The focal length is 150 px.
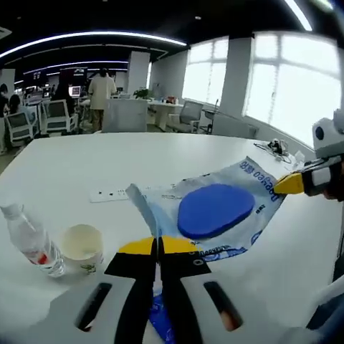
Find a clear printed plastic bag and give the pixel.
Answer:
(239, 187)

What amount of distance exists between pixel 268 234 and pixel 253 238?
12.08 inches

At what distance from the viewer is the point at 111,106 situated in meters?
1.385

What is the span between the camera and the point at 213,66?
2869mm

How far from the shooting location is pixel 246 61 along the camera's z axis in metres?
2.000

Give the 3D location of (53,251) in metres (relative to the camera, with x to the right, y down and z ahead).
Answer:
(-0.174, 0.122, 0.151)

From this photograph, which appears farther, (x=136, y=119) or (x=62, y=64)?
(x=62, y=64)

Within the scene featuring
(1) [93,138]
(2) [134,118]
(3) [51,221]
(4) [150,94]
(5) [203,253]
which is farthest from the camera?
(4) [150,94]

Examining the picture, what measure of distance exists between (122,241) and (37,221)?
227 mm

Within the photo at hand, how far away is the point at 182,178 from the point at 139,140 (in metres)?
0.390

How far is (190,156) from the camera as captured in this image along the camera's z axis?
2.361 ft

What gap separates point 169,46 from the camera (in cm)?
381.9

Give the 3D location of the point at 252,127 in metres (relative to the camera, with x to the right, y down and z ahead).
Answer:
(1.407, -0.765, 2.289)

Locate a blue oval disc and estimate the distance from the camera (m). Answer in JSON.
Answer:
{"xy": [215, 210], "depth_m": 0.158}

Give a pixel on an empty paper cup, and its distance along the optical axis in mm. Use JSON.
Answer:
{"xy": [82, 245], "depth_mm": 178}

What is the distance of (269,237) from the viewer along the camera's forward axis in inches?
13.37

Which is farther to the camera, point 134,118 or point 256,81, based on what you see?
point 256,81

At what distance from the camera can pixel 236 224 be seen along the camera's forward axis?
0.148 meters

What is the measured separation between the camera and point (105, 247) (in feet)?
0.843

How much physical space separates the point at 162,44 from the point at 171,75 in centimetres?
124.8
